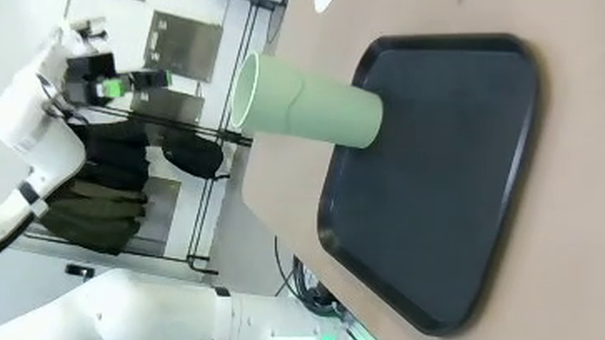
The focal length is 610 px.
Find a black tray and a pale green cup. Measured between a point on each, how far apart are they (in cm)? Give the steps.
Black tray: at (414, 204), depth ≈ 57.8 cm
Pale green cup: at (277, 99), depth ≈ 62.1 cm
Offset in the image plane ≈ 17.2 cm
Depth offset = 62.1 - 57.8 = 4.3 cm
Distance = √(offset in the image plane² + depth offset²) = √(17.2² + 4.3²) = 17.7 cm
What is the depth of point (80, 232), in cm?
411.6
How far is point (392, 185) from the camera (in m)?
0.624
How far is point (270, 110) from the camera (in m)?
0.625
